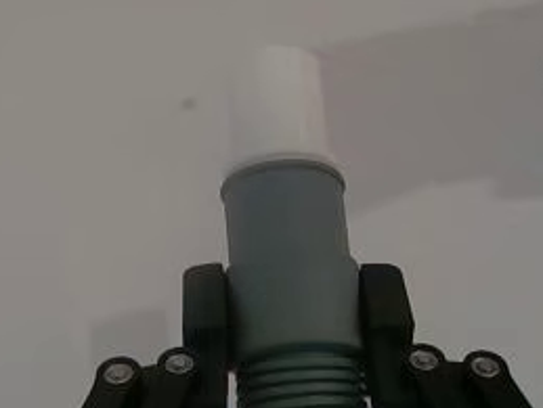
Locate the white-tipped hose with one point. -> (286, 227)
